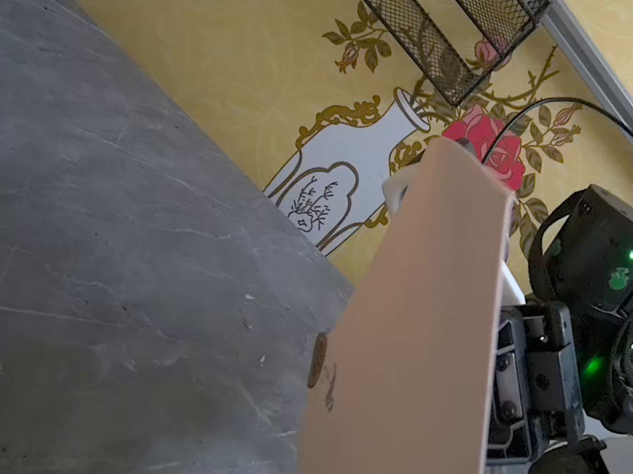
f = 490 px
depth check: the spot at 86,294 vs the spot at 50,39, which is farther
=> the spot at 50,39
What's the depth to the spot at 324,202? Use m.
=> 0.712 m
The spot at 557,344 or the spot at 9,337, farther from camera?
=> the spot at 9,337
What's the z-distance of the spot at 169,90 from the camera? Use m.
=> 0.731 m
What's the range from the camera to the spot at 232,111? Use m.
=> 0.716 m
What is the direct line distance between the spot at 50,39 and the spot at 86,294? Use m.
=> 0.299 m
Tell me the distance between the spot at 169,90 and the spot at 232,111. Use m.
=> 0.083 m
